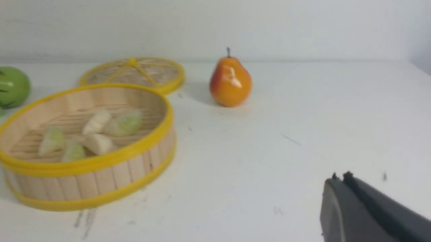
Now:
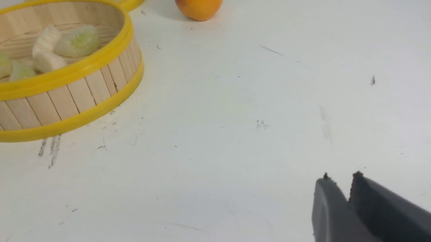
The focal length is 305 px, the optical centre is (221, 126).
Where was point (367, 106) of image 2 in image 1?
hidden
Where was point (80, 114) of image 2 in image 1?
[117, 190]
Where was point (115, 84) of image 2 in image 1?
[150, 165]
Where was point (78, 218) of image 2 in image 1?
out of view
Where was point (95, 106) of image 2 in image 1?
[131, 183]
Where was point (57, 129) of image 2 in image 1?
[94, 202]
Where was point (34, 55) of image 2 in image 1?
[84, 133]
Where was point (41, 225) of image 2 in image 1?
out of view
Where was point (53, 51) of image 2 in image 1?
[101, 131]
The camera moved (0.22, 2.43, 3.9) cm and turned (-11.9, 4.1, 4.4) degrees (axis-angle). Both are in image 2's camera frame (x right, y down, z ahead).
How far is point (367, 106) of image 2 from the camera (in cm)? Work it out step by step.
Same point in image 1: hidden, so can't triangulate
Estimated depth ≈ 32.5 cm
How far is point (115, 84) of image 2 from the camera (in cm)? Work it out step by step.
Same point in image 1: (150, 165)
Lens distortion: small
Corrected for the turn = (150, 165) rotated by (11.9, -4.1, -4.4) degrees = (128, 108)
Shift in y = 108 - 84 = 24 px
Pixels from centre = 108 - 126 = -18 px
Depth = (focal length · move down - pixels from centre · move ahead) / shift = (305 · 2.43 - (-18) · 3.9) / 24 = (741.15 - (-70.2)) / 24 = 811.35 / 24 = 33.8 cm
